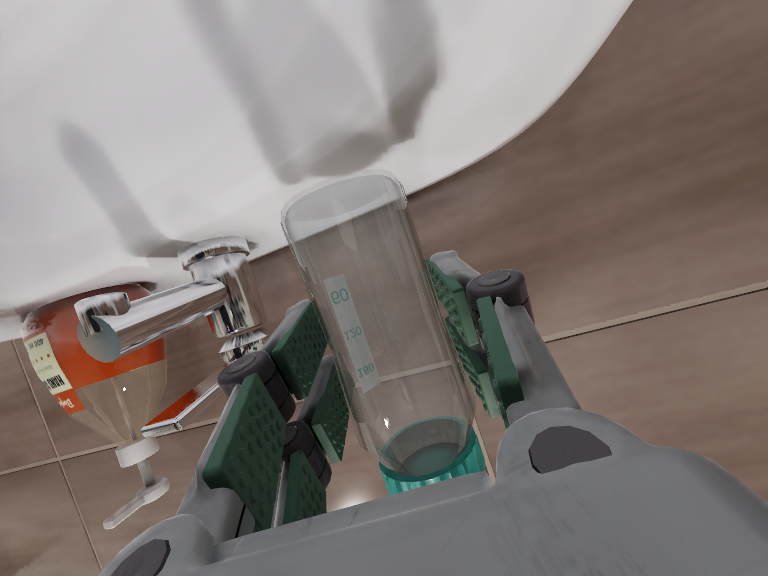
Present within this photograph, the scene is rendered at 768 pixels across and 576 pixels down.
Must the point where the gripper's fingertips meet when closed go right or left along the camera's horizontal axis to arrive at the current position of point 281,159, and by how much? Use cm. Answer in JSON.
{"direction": "left", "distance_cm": 5.8}

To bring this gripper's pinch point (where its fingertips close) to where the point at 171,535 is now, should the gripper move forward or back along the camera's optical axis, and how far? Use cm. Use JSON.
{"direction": "back", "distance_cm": 8.4}

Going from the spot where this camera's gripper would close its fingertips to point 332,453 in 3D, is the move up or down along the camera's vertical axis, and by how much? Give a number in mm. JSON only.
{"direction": "down", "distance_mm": 36}

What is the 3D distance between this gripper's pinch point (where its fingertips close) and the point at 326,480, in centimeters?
5.3

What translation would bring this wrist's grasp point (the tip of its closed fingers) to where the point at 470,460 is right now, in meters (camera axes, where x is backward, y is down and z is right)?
(0.009, 0.044, 0.032)

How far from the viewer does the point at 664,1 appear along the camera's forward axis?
8.79 inches

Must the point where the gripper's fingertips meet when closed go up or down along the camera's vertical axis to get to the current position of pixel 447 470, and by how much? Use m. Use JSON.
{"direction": "down", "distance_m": 0.045}

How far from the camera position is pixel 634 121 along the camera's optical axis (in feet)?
0.774

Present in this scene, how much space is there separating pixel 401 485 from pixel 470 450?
30mm

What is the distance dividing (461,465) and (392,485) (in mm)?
29

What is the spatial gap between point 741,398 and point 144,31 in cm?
46.9

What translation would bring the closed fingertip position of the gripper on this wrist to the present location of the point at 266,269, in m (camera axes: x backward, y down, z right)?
(-0.202, -0.043, -0.130)

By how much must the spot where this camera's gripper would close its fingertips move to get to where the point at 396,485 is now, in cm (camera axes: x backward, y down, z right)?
(1.0, 5.3, 0.3)

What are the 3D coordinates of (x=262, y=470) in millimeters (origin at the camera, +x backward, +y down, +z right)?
(-68, 41, -27)

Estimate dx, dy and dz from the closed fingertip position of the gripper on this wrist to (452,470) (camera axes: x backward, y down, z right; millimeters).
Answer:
(15, 45, 23)

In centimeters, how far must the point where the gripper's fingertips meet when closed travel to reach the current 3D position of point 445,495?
8.9

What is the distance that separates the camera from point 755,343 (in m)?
0.234

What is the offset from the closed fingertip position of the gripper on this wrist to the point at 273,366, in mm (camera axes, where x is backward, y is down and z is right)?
(33, 1, -36)

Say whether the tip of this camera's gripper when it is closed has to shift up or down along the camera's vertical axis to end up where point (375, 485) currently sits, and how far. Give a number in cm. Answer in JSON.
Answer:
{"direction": "down", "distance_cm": 19.1}

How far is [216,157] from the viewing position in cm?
17.5
